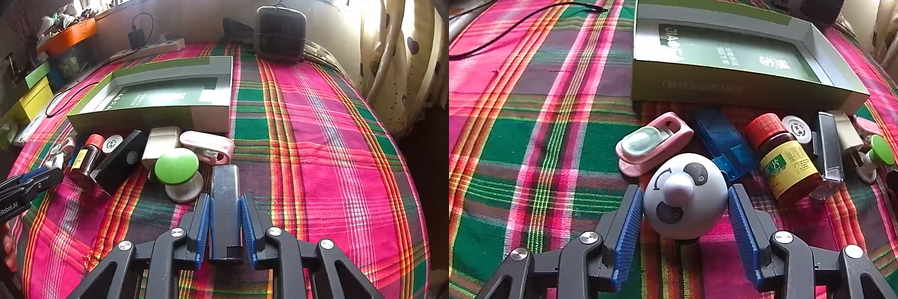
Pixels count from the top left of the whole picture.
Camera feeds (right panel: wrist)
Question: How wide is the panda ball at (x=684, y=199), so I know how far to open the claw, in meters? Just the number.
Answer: 0.044

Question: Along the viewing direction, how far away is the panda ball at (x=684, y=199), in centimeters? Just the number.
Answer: 10.5

